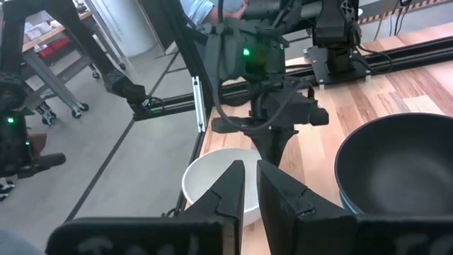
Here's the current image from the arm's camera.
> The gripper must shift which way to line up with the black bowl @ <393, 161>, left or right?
right
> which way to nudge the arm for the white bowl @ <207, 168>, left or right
left
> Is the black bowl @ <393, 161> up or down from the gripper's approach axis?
down
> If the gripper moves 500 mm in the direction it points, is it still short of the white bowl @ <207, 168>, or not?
no
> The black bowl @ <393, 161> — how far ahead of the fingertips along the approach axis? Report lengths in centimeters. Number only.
17.0
